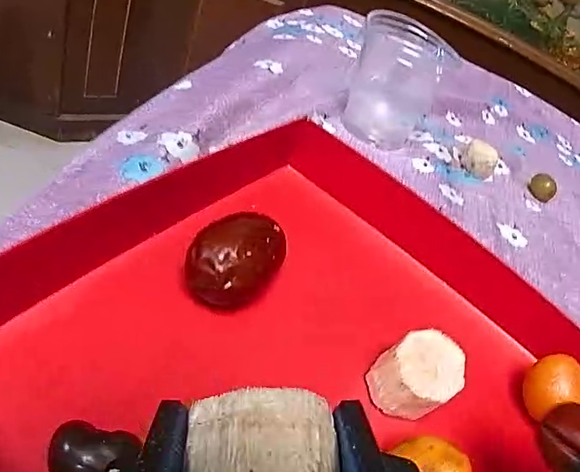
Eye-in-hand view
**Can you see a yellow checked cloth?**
no

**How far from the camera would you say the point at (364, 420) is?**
Around 107 millimetres.

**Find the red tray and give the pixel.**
(97, 254)

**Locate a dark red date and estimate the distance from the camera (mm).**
(236, 260), 190 millimetres

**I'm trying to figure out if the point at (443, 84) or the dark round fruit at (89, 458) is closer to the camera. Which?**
That would be the dark round fruit at (89, 458).

